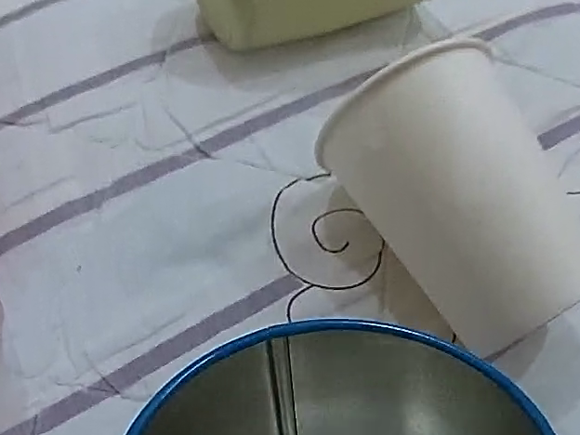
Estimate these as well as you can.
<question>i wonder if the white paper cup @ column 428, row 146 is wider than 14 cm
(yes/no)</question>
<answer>No.</answer>
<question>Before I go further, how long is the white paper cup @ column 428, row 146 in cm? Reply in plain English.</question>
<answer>In the real world, the longest dimension of the white paper cup @ column 428, row 146 is about 8.7 cm.</answer>
